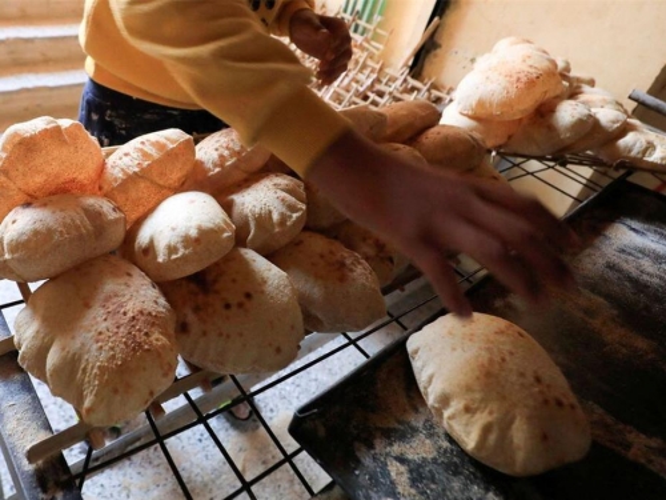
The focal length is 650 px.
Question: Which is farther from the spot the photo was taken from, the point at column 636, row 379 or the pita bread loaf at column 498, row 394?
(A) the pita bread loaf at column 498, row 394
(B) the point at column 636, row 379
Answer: B

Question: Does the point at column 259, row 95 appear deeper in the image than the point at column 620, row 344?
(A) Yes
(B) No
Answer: B

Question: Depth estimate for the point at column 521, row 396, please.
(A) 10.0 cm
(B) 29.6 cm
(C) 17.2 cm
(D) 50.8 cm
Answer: D

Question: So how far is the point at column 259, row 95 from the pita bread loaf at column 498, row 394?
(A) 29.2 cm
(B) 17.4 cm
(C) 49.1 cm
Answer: A

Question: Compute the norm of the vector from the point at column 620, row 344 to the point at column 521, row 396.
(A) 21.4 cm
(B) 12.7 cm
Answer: A

